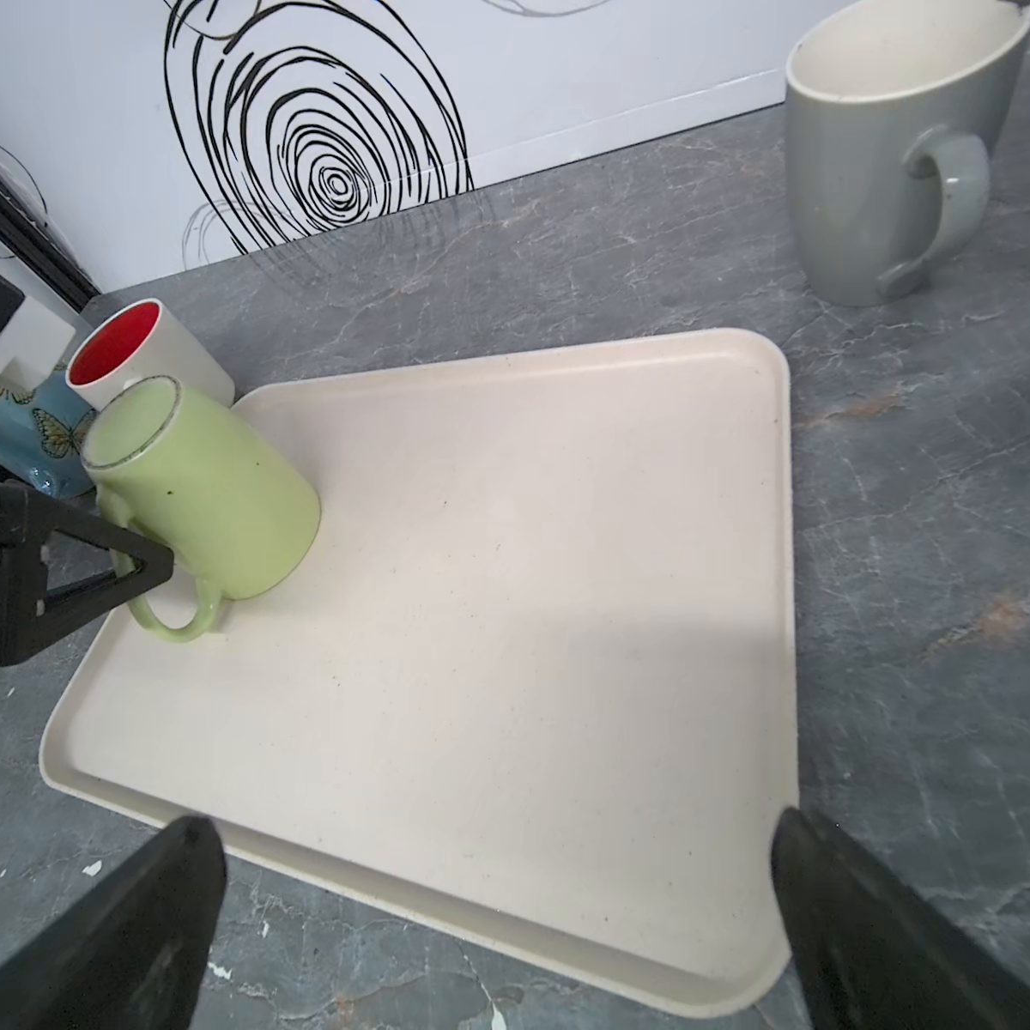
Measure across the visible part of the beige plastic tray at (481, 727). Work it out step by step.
Actual size ≈ 27.5 cm
Edge pixels: (392, 911), (597, 344)
Size in the image = √((597 − 392)² + (911 − 344)²) = 603 px
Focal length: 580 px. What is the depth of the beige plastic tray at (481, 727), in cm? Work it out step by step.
Distance = focal length × actual size / size in the image = 580 × 27.5 / 603 = 26.5 cm
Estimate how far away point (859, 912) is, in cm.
7.4
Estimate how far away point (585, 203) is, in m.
0.436
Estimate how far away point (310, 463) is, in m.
0.389
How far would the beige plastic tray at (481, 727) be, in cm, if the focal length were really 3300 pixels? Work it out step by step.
Distance = focal length × actual size / size in the image = 3300 × 27.5 / 603 = 150.5 cm
